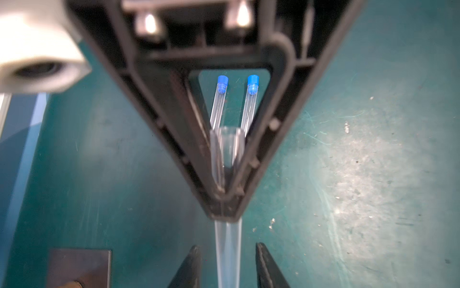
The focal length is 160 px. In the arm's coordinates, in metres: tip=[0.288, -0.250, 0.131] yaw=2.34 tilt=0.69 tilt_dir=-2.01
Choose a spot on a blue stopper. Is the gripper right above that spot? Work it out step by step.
Blue stopper: at (222, 81)
Going straight down, the gripper lands at: (252, 215)
Offset right in the picture: about -0.036 m
Offset up in the picture: about 0.173 m
Picture right, in the arm's axes = (cos(yaw), sin(yaw)) = (cos(2.34), sin(2.34)) = (-0.696, 0.718)
Picture up, in the arm's axes = (-sin(yaw), cos(yaw)) = (-0.718, -0.696)
Move = offset right * picture right + offset up * picture up = -0.036 * (-0.696, 0.718) + 0.173 * (-0.718, -0.696) = (-0.099, -0.146) m
Goal = tip + move = (0.288, -0.250) + (-0.099, -0.146) = (0.189, -0.396) m
Distance to move = sqrt((-0.099)^2 + (-0.146)^2) = 0.176 m
Lined up (within 0.02 m)? 0.176 >= 0.02, so no
